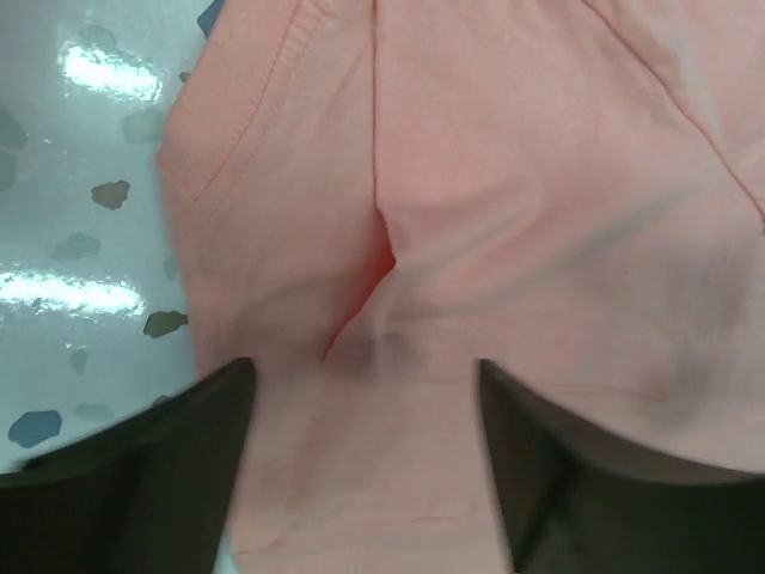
<question>How much further along its pointing direction must the tool tip go to reach the level of the pink cloth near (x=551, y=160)?</question>
<answer>3.4in</answer>
<question>What lateral offset do the fingertips have to make up to be aligned with the pink cloth?</question>
<answer>right 3.0in</answer>
